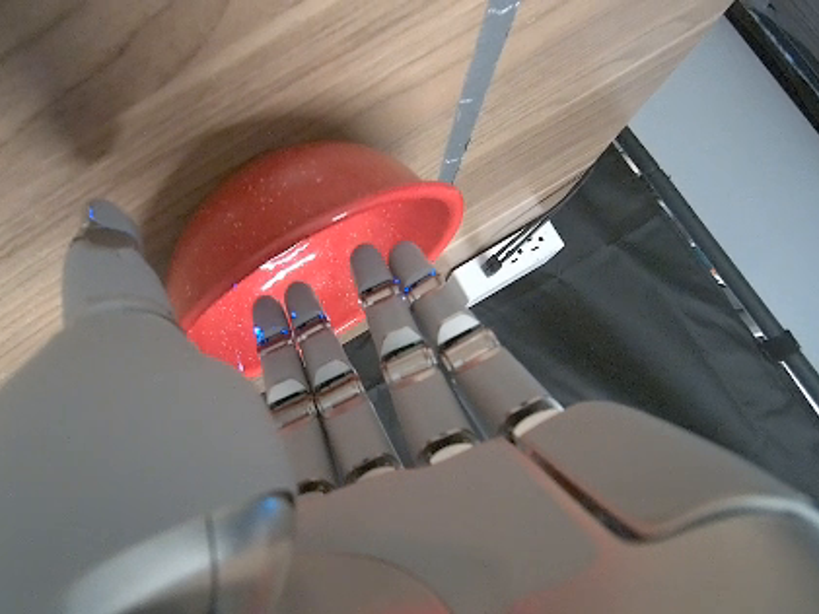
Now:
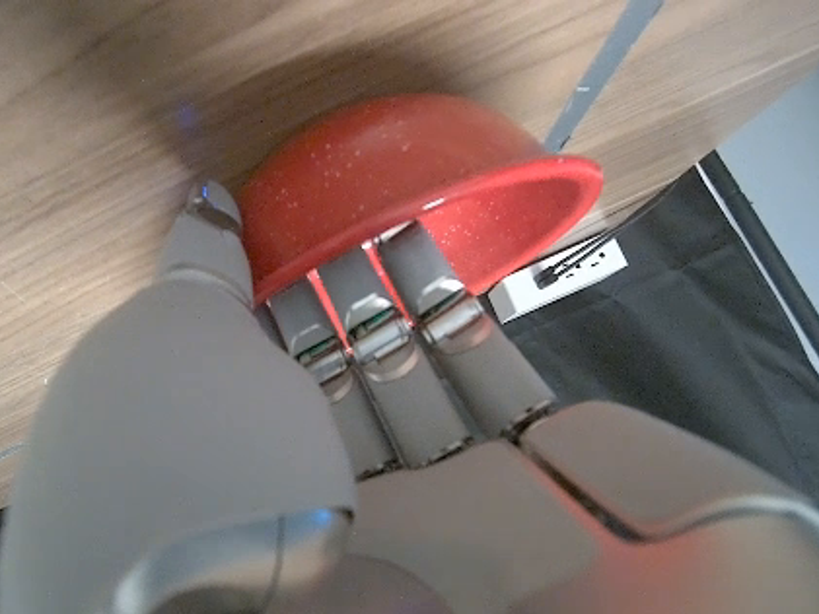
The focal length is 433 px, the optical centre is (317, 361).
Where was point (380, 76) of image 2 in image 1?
[277, 113]
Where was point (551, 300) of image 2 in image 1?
[501, 286]
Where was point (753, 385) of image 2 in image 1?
[692, 342]
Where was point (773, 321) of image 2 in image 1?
[701, 281]
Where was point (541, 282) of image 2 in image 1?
[488, 270]
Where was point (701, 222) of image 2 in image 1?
[627, 197]
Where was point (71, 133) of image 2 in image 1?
[21, 187]
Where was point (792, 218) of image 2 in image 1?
[727, 185]
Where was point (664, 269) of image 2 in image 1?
[600, 244]
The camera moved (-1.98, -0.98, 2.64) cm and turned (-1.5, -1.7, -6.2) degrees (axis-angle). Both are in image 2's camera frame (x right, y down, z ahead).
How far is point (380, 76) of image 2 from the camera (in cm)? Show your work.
Match in image 1: (277, 113)
Lens distortion: small, but non-square pixels can throw off triangulation
Depth ≈ 13.3 cm
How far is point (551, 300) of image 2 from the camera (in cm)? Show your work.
Match in image 1: (501, 286)
Lens distortion: small
Corrected for the turn = (501, 286) rotated by (1.5, 1.7, 6.2) degrees = (525, 295)
Shift in x = 525 - 551 = -26 px
Pixels from centre = 525 - 317 = 208 px
Depth = (focal length × move right - pixels from centre × move ahead) / shift = (433 × (-1.98) - 208 × 2.64) / (-26) = (-857.34 - 549.12) / (-26) = -1406.46 / (-26) = 54.1 cm
